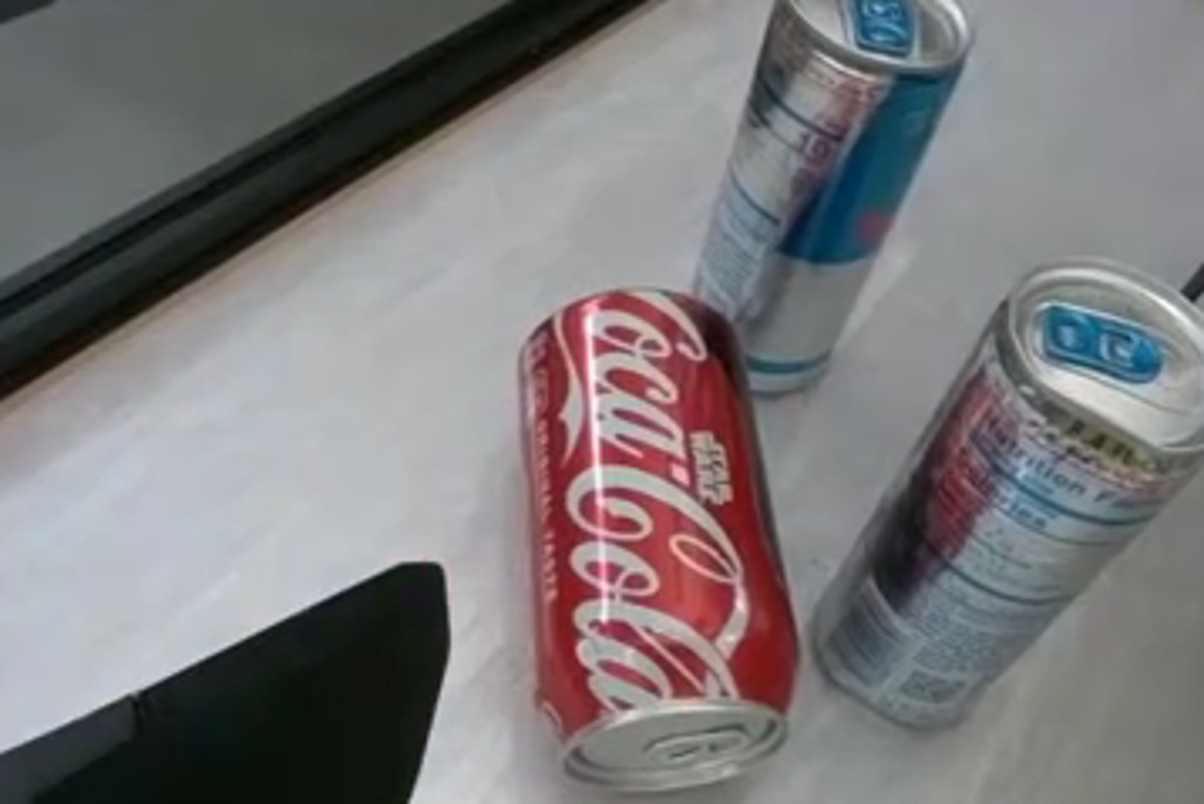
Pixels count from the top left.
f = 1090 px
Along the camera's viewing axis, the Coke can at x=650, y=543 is 25 cm out.
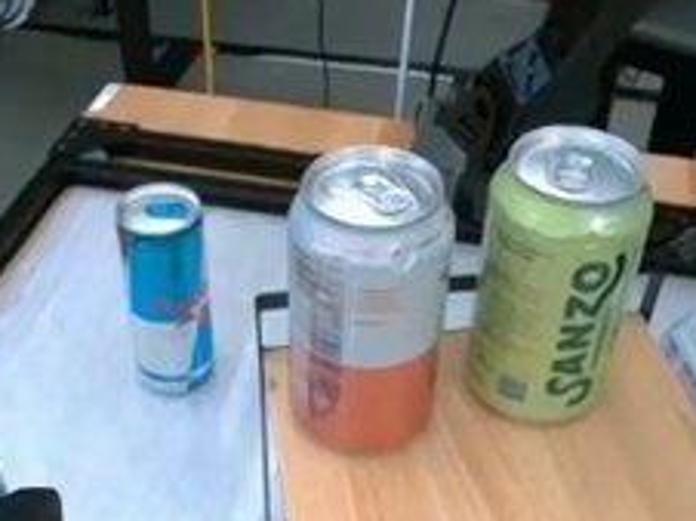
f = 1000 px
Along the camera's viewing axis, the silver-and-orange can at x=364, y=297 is 38 cm out.
